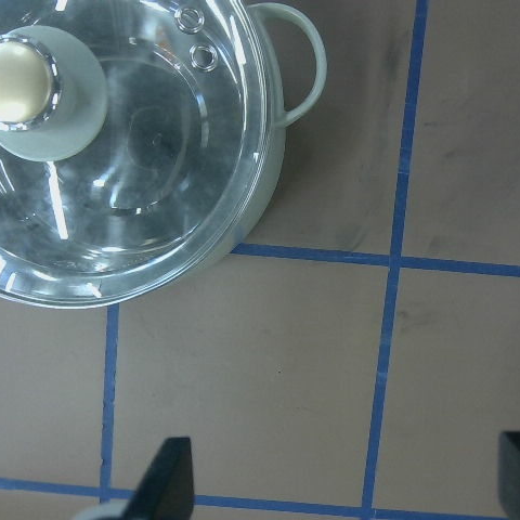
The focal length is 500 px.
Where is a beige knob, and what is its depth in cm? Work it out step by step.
Pixel: (11, 76)
Edges: (12, 41), (12, 122)
Size in pixels = 122 - 41 = 81 px
Real size: about 3.7 cm
Distance = focal length * real size / size in pixels = 500 * 3.7 / 81 = 22.8 cm
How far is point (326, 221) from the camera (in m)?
0.434
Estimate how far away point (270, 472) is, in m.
0.461
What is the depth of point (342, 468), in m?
0.461
